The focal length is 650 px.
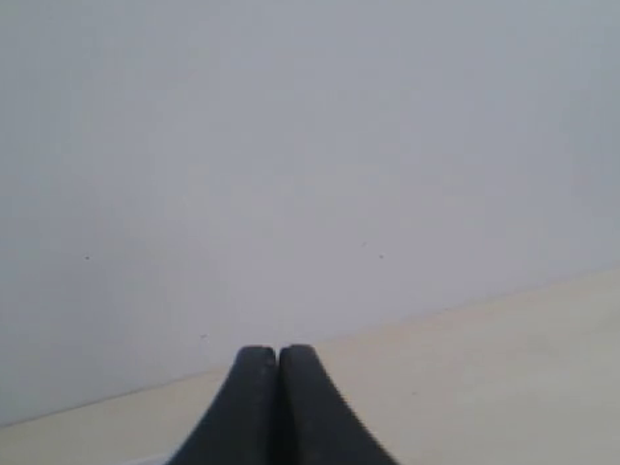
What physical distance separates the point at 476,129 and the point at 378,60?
0.120 m

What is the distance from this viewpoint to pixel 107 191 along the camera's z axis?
643mm

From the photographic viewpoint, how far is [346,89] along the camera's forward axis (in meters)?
0.628

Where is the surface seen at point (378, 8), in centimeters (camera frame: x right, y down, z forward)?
(6.3, -20.7, 60.5)

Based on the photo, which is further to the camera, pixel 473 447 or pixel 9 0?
pixel 9 0

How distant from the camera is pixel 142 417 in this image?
26.16 inches

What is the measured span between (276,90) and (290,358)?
536 millimetres

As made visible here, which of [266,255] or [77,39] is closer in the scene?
[77,39]

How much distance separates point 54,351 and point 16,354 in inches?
1.62

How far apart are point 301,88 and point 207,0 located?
118mm

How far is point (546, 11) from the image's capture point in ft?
2.031

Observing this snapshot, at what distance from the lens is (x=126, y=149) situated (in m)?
0.630

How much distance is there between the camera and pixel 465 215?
68.2 cm

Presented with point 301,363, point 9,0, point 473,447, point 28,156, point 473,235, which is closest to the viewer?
point 301,363

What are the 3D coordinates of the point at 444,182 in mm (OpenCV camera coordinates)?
(135, -51, 668)

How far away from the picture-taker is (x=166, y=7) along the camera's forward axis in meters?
0.588

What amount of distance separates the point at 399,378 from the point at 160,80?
1.173ft

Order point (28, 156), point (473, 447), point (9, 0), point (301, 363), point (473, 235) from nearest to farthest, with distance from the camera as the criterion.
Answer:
1. point (301, 363)
2. point (473, 447)
3. point (9, 0)
4. point (28, 156)
5. point (473, 235)

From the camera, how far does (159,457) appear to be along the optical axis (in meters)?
0.578

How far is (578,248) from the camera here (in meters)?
0.704

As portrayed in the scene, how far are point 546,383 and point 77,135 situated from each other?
47.6 centimetres

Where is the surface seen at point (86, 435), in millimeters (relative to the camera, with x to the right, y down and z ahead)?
(-225, 204, 655)
